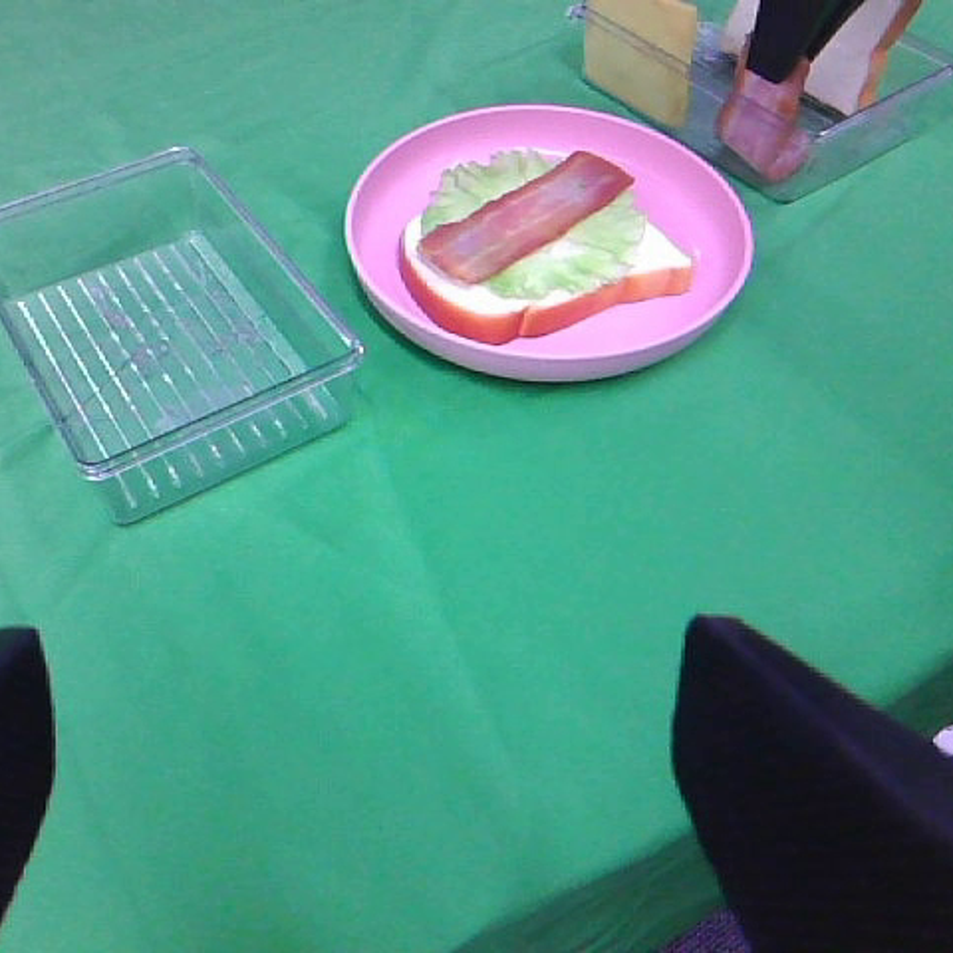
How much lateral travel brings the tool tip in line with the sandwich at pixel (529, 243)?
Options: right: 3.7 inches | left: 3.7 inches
right: 3.7 inches
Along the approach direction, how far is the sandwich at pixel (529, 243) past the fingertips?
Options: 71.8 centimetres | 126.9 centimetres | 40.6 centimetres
40.6 centimetres
